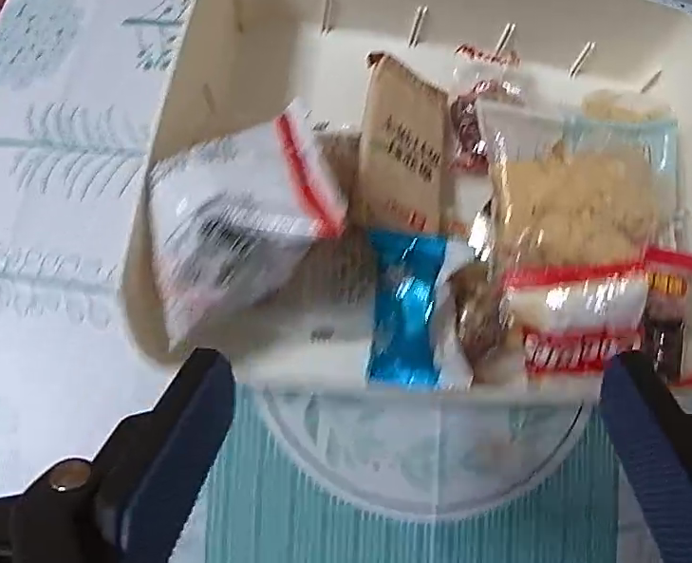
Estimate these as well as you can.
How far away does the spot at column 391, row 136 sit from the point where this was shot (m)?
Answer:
Approx. 0.300 meters.
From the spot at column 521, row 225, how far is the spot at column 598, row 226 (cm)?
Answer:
Approx. 4.1 centimeters.
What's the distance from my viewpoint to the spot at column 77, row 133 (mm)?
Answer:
Approx. 330 millimeters.
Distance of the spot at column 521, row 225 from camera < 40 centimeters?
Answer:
Yes.
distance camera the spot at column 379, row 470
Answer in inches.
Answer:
Approx. 11.8 inches.
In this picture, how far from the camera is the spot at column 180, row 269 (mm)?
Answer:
Approx. 230 millimeters.
